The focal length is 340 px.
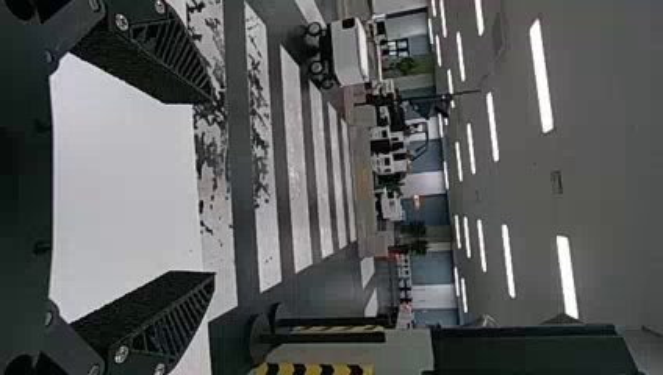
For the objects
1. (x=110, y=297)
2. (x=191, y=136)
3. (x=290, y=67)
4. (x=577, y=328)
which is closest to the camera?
(x=110, y=297)

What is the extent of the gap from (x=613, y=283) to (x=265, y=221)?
288.4cm

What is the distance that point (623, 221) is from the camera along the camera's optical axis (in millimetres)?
2579

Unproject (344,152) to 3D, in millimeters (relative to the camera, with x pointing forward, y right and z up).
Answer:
(6130, 143, 607)

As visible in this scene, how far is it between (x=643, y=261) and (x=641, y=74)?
4.289 ft

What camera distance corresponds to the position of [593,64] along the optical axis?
9.210ft

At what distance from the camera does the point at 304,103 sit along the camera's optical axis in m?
3.96

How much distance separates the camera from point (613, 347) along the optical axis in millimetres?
1278

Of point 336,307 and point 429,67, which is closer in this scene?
point 336,307

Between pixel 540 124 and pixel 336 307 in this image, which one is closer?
pixel 540 124

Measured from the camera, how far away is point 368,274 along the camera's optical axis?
289.82 inches

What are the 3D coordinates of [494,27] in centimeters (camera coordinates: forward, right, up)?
(542.5, 254.3, 255.9)

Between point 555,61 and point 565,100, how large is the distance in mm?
440

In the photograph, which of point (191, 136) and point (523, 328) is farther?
point (523, 328)

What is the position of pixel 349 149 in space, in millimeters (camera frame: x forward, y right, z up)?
(6649, 247, 720)

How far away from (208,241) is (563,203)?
3.52 m

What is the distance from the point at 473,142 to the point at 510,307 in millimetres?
3767

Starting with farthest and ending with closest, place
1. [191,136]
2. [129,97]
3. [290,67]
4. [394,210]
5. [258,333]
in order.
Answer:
[394,210], [290,67], [258,333], [191,136], [129,97]

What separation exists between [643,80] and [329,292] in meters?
3.58

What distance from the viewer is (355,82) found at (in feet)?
14.89

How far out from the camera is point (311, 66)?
4358 mm

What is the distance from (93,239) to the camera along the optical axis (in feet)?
1.41

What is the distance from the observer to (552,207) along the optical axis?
12.578ft
